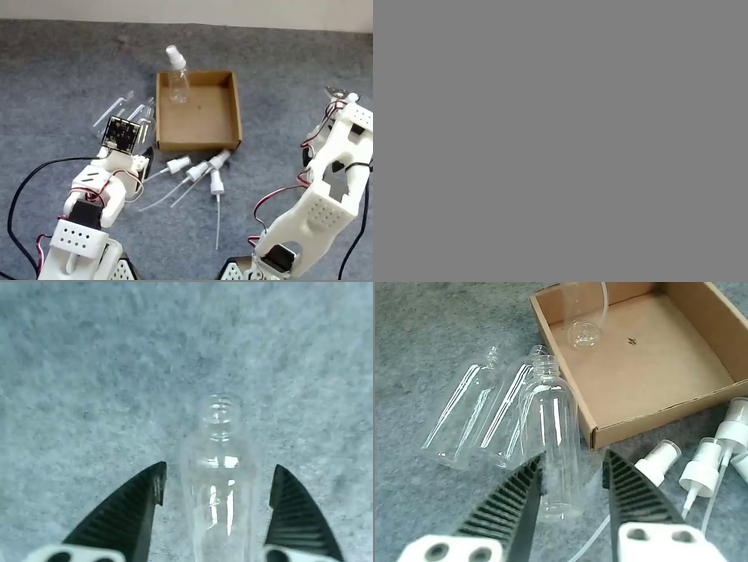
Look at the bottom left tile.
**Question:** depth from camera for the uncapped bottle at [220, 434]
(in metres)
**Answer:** 0.149m

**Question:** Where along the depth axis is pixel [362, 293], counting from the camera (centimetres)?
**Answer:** 10.9cm

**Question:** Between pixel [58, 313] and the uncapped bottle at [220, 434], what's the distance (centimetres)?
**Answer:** 10.1cm

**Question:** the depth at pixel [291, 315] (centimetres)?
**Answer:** 11.6cm

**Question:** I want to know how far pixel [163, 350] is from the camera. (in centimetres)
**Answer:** 12.8cm

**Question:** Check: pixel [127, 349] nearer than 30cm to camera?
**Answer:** Yes

